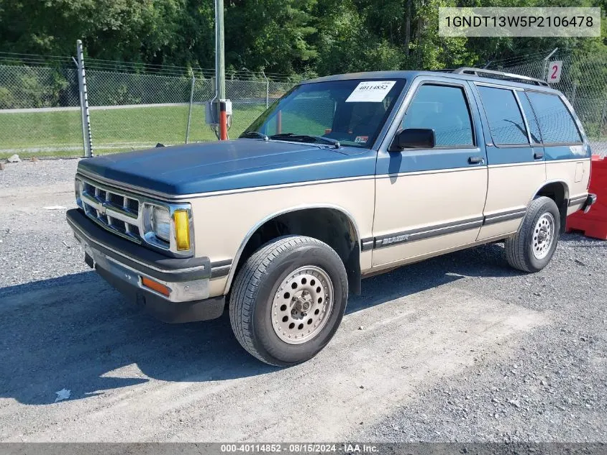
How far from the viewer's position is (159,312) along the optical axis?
3.15m

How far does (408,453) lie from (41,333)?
9.46 ft

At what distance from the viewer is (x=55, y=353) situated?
371 centimetres

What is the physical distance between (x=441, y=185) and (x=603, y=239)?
166 inches

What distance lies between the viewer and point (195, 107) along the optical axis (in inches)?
880

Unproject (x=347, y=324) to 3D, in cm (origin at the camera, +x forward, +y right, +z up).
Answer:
(431, 36, -80)

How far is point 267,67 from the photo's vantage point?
4053 centimetres

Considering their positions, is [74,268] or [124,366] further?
[74,268]

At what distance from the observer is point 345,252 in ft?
12.8

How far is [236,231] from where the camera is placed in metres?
3.18

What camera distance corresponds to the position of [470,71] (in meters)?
5.02

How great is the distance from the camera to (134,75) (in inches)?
699

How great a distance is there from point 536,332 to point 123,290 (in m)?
3.16

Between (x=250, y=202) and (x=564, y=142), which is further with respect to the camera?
(x=564, y=142)

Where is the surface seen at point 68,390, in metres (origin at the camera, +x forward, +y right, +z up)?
(3.26, -1.46, -1.02)

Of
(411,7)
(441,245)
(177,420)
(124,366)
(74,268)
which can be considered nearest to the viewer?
(177,420)

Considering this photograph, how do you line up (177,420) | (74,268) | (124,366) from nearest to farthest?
(177,420) < (124,366) < (74,268)

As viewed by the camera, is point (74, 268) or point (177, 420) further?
point (74, 268)

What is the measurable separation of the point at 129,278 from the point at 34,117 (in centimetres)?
1733

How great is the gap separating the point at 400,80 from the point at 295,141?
983 mm

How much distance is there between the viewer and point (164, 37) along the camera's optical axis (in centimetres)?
3474

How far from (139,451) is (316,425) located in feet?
3.15

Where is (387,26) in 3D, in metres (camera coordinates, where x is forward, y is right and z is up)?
(25.05, 4.01, 9.61)
